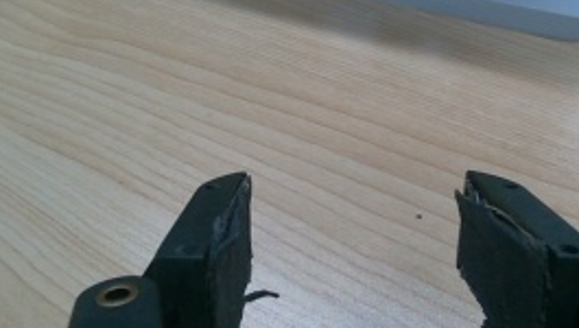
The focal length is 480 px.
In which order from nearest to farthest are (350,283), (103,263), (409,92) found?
(350,283) → (103,263) → (409,92)

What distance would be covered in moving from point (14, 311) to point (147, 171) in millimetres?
68

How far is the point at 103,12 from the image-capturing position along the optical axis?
0.302 meters

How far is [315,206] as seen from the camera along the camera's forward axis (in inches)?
6.79

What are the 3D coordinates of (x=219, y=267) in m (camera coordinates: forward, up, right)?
(0.075, -0.016, -0.011)

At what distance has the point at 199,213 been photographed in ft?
0.275

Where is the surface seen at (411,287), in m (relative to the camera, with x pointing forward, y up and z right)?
(0.145, -0.038, 0.038)

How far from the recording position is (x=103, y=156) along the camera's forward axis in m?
0.210

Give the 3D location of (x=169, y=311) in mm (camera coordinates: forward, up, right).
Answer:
(71, -22, -18)

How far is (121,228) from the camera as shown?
0.594 ft

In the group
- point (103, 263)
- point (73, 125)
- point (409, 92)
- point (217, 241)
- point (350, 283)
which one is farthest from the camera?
point (73, 125)

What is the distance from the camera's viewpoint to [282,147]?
196 mm

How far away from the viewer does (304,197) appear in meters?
0.176

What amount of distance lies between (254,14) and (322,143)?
114 millimetres

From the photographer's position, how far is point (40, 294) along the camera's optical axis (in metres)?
0.167

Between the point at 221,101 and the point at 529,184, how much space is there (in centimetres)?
13.5

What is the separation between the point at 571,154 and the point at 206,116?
0.150 m

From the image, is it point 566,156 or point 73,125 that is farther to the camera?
point 73,125

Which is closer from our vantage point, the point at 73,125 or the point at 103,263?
the point at 103,263

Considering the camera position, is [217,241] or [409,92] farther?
[409,92]

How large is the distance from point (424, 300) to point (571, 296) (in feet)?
0.253

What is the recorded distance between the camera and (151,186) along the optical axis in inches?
7.60

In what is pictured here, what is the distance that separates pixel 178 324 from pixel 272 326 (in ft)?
0.255
